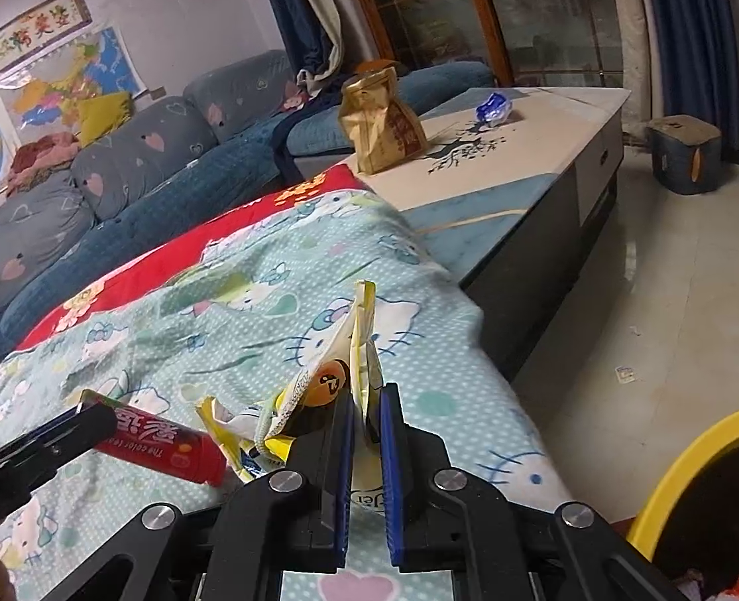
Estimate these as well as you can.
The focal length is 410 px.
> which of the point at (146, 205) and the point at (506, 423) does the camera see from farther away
The point at (146, 205).
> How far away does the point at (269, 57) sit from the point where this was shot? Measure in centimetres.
268.6 centimetres.
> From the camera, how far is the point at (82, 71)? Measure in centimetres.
199.2 centimetres.
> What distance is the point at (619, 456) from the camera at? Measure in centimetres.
65.1 centimetres.
